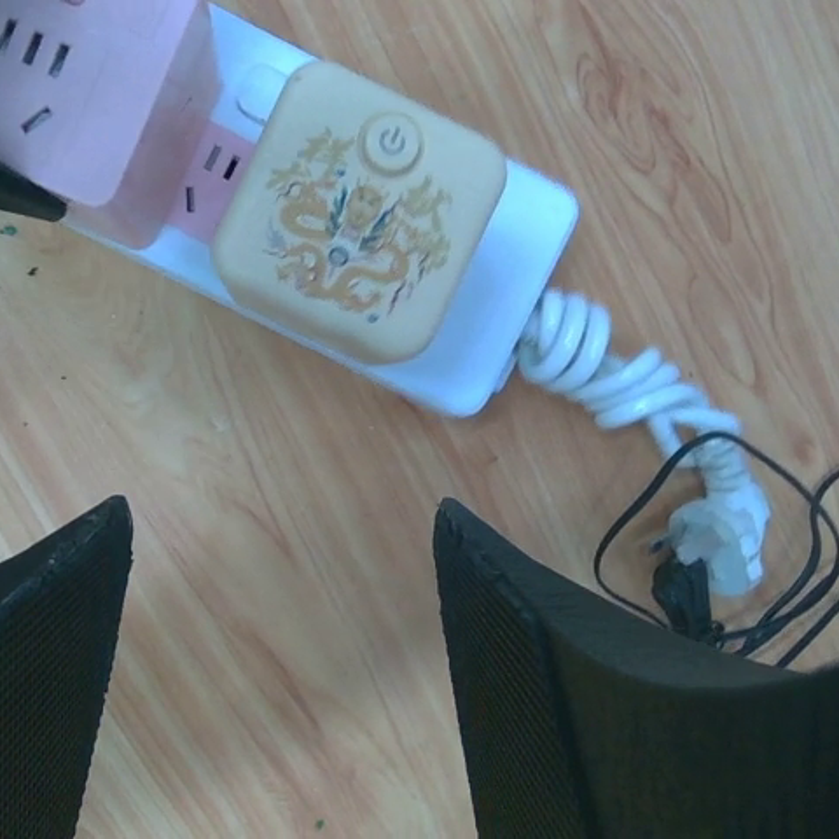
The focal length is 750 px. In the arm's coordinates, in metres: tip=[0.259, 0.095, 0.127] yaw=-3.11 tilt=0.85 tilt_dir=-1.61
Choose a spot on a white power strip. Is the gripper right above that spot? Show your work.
White power strip: at (450, 380)
Where the gripper would land: (270, 466)
Offset right in the picture ≈ 0.055 m
Offset up in the picture ≈ 0.029 m
Picture right, in the arm's axes = (cos(yaw), sin(yaw)) = (cos(-3.11), sin(-3.11)) = (-1.000, -0.032)
Picture up, in the arm's axes = (-sin(yaw), cos(yaw)) = (0.032, -1.000)
Move = offset right × picture right + offset up × picture up = 0.055 × (-1.000, -0.032) + 0.029 × (0.032, -1.000) = (-0.054, -0.031) m
Goal = tip + move = (0.259, 0.095) + (-0.054, -0.031) = (0.205, 0.064) m
Length of the move = √((-0.054)² + (-0.031)²) = 0.062 m
Lined up (within 0.02 m)? 0.062 ≥ 0.02, so no
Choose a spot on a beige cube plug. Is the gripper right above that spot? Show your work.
Beige cube plug: at (371, 184)
Where the gripper would land: (270, 466)
Offset right in the picture ≈ 0.021 m
Offset up in the picture ≈ 0.071 m
Picture right, in the arm's axes = (cos(yaw), sin(yaw)) = (cos(-3.11), sin(-3.11)) = (-1.000, -0.032)
Picture up, in the arm's axes = (-sin(yaw), cos(yaw)) = (0.032, -1.000)
Move = offset right × picture right + offset up × picture up = 0.021 × (-1.000, -0.032) + 0.071 × (0.032, -1.000) = (-0.019, -0.072) m
Goal = tip + move = (0.259, 0.095) + (-0.019, -0.072) = (0.240, 0.023) m
Length of the move = √((-0.019)² + (-0.072)²) = 0.074 m
Lined up (within 0.02 m)? 0.074 ≥ 0.02, so no
